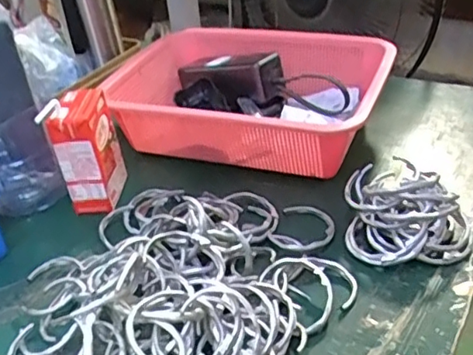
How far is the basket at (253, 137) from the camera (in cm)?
64.6
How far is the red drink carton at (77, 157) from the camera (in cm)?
56.2
